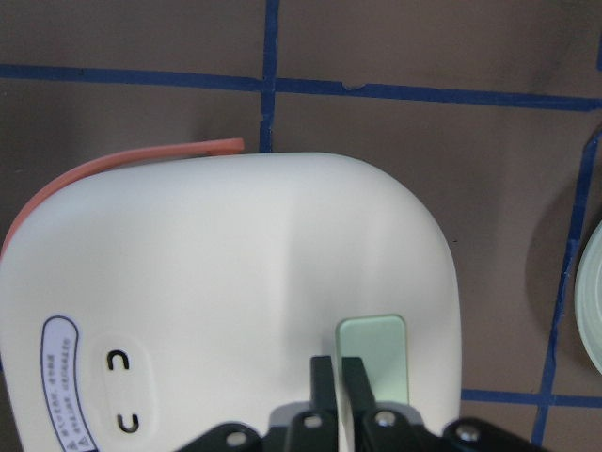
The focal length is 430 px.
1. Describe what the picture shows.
A black gripper is over a large, smooth white object with a reddish strip along its edge, on a brownish surface marked with blue tape lines.
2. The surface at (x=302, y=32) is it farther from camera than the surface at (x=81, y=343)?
Yes.
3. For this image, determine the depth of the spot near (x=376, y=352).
Looks like 16.0 centimetres.
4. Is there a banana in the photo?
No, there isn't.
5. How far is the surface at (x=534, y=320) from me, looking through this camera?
Estimated at 34.9 centimetres.
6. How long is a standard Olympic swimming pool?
An Olympic swimming pool is 50 metres long.
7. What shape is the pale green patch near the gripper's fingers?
It is a rectangle with rounded corners.
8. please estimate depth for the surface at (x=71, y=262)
Close to 15.6 centimetres.
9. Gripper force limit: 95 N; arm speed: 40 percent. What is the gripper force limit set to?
95 N
